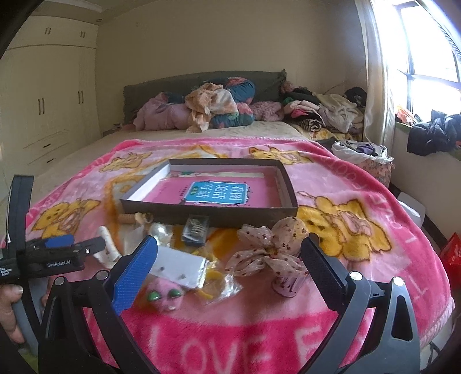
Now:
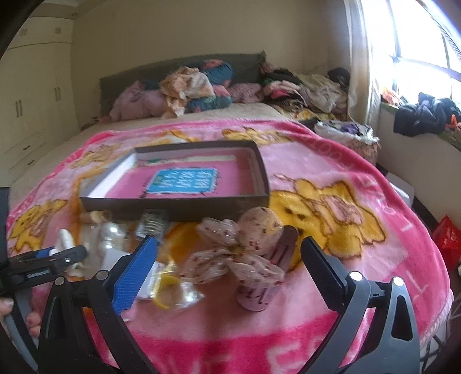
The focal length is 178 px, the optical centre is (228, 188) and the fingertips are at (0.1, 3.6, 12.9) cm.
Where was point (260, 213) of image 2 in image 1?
[291, 222]
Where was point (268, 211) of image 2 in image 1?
[297, 220]
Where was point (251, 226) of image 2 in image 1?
[283, 231]
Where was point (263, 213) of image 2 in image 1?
[294, 222]
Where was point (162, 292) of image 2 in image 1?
[207, 284]
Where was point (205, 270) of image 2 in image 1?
[246, 265]
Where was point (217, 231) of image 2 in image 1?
[257, 234]
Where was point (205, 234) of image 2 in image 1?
[245, 237]
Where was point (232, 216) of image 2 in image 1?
[266, 224]
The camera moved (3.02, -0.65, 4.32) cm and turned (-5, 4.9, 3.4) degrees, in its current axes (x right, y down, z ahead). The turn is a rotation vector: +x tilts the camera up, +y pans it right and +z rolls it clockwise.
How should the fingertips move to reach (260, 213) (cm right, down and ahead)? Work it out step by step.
Same point in image 1: (291, 222)
Lens distortion: too large to triangulate
Depth by eye ≈ 17.2 cm
Right of the camera = (x - centre x) * depth / focal length = (260 - 228) * 17.2 / 178 = 3.1 cm
Down from the camera = (y - centre y) * depth / focal length = (213 - 188) * 17.2 / 178 = 2.4 cm
From the fingertips = (right, down, depth) - fingertips = (3.1, 2.4, 17.2) - (0.1, 3.6, 12.9) = (3.0, -1.2, 4.3) cm
Between the fingers? no
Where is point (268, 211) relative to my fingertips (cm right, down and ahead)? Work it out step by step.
Same point in image 1: (297, 220)
Lens distortion: too large to triangulate
Depth by eye ≈ 16.9 cm
Right of the camera = (x - centre x) * depth / focal length = (268 - 228) * 16.9 / 178 = 3.8 cm
Down from the camera = (y - centre y) * depth / focal length = (211 - 188) * 16.9 / 178 = 2.2 cm
From the fingertips = (right, down, depth) - fingertips = (3.8, 2.2, 16.9) - (0.1, 3.6, 12.9) = (3.7, -1.4, 4.0) cm
Between the fingers? no
